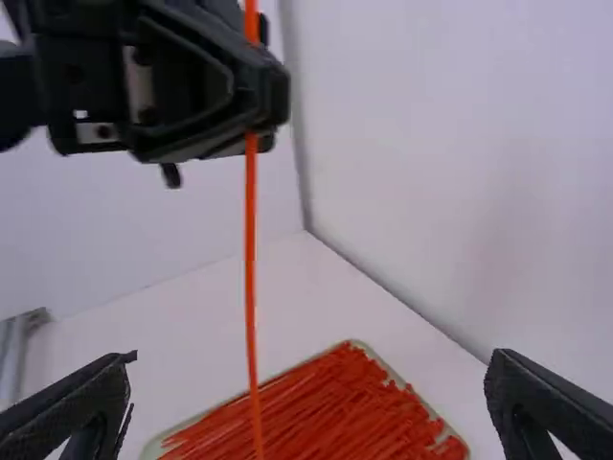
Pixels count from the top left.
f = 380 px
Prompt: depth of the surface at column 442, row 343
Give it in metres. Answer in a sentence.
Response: The z-distance from the camera to the surface at column 442, row 343 is 0.643 m.

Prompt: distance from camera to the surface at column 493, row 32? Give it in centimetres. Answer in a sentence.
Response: The range from the camera to the surface at column 493, row 32 is 44.9 cm.

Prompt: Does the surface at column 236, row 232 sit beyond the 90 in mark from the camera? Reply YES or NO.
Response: NO

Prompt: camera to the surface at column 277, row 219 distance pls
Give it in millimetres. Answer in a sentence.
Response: The estimated depth of the surface at column 277, row 219 from the camera is 978 mm.

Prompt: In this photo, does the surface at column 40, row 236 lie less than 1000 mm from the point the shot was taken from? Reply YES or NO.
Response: YES

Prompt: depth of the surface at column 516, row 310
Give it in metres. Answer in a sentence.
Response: The camera is separated from the surface at column 516, row 310 by 0.543 m.

